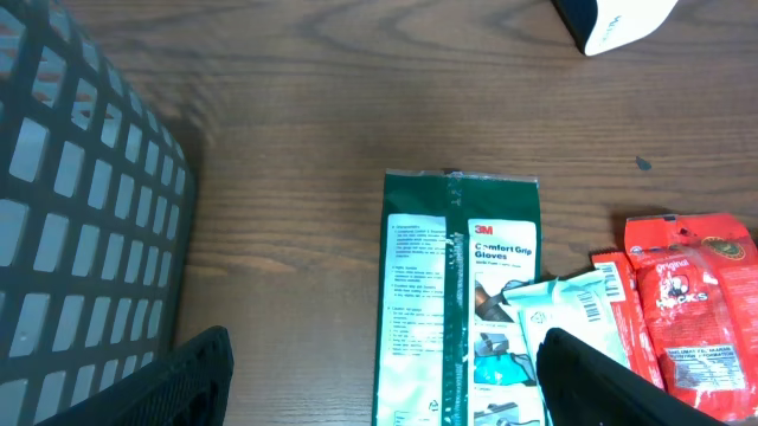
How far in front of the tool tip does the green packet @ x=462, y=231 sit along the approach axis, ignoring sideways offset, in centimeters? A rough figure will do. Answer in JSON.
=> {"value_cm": 22}
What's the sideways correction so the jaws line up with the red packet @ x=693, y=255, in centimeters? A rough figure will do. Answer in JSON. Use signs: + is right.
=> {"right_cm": 25}
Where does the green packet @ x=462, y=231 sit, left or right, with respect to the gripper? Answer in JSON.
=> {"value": "right"}
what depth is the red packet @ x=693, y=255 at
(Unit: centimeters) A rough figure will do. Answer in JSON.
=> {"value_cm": 30}
